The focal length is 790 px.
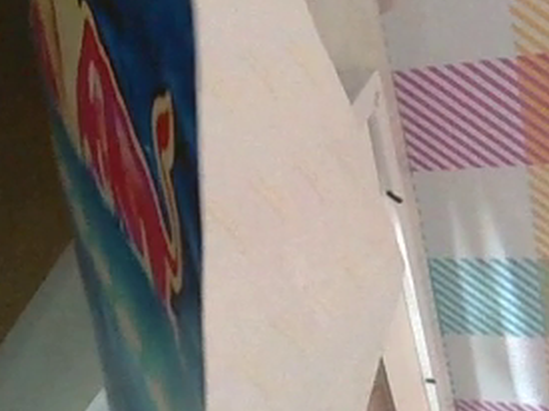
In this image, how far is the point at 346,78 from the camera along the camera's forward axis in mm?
508

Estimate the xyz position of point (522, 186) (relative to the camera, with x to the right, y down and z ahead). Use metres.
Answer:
(0.189, -0.013, 0.628)

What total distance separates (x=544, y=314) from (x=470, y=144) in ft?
0.570

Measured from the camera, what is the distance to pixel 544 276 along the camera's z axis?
66.8 centimetres

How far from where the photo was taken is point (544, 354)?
71.3 cm

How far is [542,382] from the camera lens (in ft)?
2.401

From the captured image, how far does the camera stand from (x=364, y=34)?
0.539 m

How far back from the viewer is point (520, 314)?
2.287 ft

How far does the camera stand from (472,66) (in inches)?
23.27

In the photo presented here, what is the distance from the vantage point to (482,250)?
0.673m

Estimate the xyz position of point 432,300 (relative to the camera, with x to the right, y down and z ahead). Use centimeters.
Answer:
(13.7, 8.4, 69.7)

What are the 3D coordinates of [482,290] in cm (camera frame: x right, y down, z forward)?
(17.9, 7.5, 69.8)

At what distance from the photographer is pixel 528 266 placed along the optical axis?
2.187ft
